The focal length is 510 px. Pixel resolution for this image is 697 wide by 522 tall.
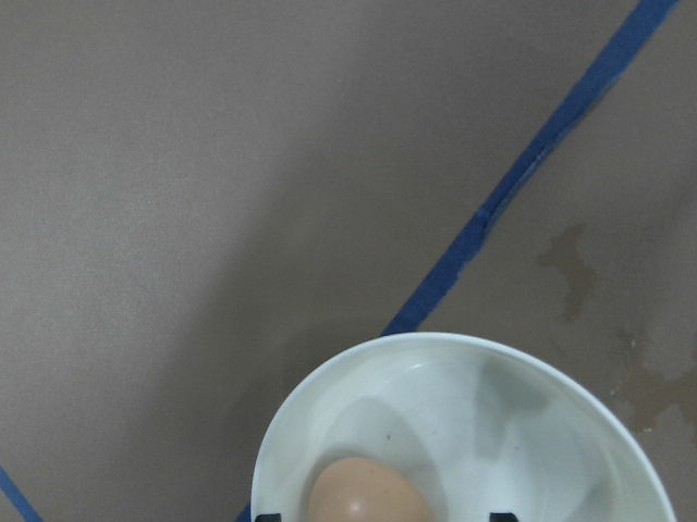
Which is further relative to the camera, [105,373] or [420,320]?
[105,373]

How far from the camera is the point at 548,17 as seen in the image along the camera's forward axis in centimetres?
17.5

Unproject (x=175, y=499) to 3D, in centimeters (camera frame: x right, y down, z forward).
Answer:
(-8.3, 11.3, 24.2)

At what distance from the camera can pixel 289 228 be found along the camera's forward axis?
214mm

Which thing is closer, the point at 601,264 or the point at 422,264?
the point at 601,264

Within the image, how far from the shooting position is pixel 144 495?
249 millimetres

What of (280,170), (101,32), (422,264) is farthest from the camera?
(101,32)

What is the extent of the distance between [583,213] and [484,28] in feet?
0.247

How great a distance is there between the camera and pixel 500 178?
0.182 meters

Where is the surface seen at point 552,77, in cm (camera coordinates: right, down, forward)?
(7.0, -6.5, 17.5)

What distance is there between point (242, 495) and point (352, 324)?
97 millimetres

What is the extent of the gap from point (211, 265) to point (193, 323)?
0.095 ft

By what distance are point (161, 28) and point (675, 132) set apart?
214 mm

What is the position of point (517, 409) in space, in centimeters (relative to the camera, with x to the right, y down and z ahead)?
(5.9, 5.1, 17.7)

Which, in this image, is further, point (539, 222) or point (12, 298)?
point (12, 298)

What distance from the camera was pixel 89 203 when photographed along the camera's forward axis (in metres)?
0.253

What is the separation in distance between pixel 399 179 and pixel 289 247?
5.5 cm

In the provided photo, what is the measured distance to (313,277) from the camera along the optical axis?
210mm

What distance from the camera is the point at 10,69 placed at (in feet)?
0.886

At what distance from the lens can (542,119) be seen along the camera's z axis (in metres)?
0.177

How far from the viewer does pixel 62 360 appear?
264mm

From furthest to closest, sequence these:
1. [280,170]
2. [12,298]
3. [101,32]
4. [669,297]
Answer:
[12,298] > [101,32] > [280,170] > [669,297]
